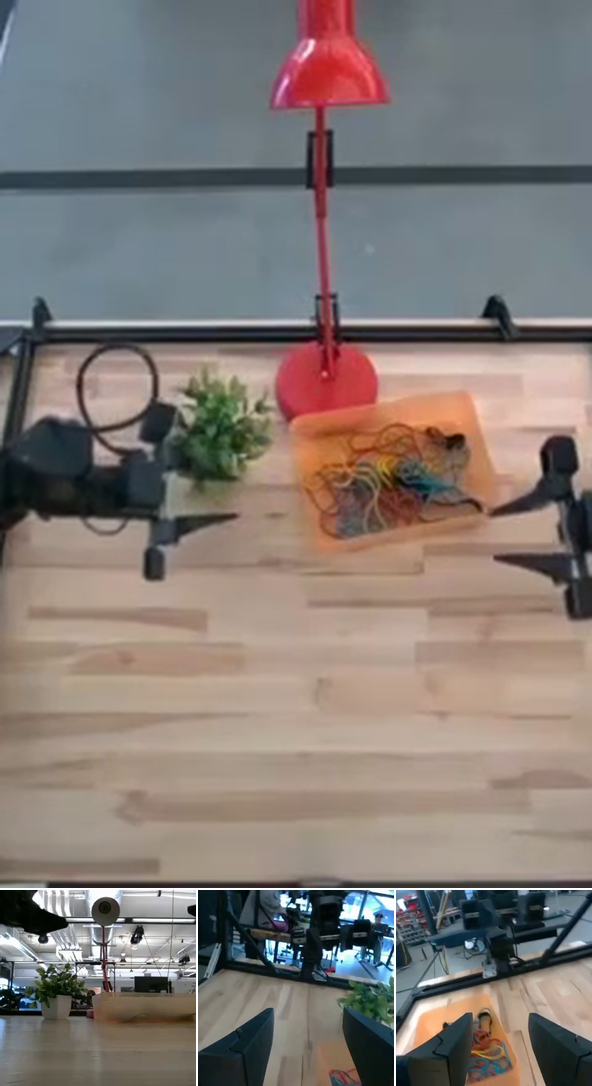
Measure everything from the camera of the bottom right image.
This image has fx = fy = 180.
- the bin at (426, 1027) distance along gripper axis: 306 millimeters.
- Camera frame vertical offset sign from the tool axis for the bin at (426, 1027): Down.
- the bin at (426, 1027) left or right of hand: Left.
